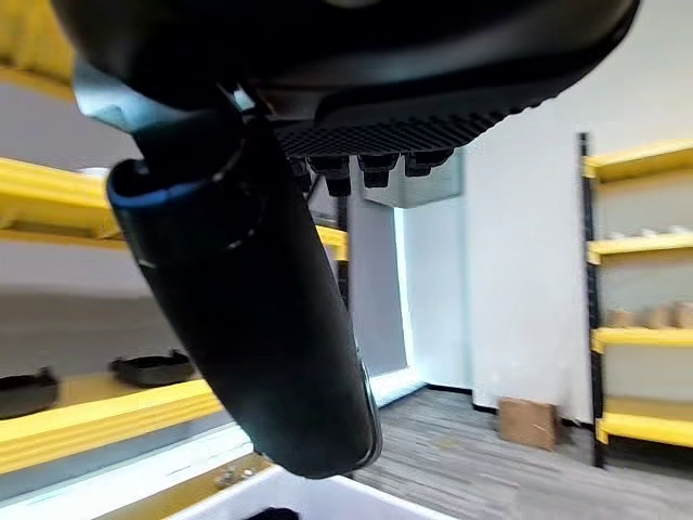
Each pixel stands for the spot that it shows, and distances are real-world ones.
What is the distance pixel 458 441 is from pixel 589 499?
1.802 ft

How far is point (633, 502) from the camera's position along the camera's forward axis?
38.06 inches

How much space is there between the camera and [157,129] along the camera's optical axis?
0.159 feet

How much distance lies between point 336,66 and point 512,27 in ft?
0.077

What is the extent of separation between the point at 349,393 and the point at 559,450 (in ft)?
5.544

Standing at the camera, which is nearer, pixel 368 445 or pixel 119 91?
pixel 119 91

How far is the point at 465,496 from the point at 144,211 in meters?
1.396

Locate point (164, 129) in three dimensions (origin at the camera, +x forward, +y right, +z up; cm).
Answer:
(4.8, -2.7, 2.0)

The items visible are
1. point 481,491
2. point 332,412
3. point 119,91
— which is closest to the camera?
point 119,91

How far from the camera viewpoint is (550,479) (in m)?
1.142

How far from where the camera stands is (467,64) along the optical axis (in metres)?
0.046

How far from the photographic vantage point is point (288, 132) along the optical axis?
0.208 ft

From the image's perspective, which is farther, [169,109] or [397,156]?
[397,156]

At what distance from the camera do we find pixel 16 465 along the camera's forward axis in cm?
42.4

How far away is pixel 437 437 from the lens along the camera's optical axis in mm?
1550

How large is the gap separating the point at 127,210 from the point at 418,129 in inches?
2.08

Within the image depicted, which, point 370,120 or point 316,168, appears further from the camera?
point 316,168

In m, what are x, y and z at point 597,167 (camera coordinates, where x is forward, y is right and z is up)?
(1.299, 1.010, 0.394)

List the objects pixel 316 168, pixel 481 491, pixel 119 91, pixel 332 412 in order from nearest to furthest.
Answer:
pixel 119 91, pixel 332 412, pixel 316 168, pixel 481 491

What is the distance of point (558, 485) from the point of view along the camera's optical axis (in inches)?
43.27

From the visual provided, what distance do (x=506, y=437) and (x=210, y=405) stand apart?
1405 mm

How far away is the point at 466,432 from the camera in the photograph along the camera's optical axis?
1568 mm

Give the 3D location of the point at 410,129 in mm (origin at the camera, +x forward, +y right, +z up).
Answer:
(65, 13, 27)
